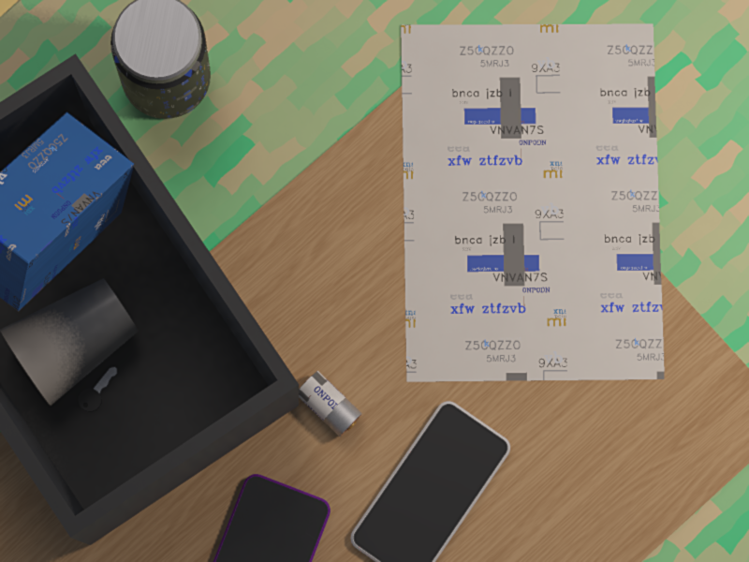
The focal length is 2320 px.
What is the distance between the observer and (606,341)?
1.89m

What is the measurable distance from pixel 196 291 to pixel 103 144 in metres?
0.20

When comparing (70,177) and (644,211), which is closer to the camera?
(70,177)

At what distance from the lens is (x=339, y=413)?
6.075ft

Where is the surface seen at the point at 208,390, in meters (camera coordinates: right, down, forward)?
(-0.134, 0.088, 1.874)

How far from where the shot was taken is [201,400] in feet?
6.14

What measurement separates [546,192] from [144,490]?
433mm

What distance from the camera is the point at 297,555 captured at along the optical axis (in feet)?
6.08

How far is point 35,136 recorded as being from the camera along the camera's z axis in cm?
183.6

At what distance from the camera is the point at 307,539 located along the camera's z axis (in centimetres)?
185.4

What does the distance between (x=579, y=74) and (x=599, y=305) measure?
7.64 inches

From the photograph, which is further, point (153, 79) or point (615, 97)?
point (615, 97)

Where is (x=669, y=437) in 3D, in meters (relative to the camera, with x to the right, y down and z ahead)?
(0.240, 0.127, 1.884)

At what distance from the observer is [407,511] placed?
1860 millimetres

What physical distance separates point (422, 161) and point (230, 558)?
14.16 inches

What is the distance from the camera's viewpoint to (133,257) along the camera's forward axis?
74.31 inches

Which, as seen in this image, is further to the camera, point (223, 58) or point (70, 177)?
point (223, 58)

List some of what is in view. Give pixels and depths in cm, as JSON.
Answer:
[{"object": "phone", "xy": [432, 488], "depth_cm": 186.3}, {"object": "cup", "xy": [69, 338], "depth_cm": 180.9}]
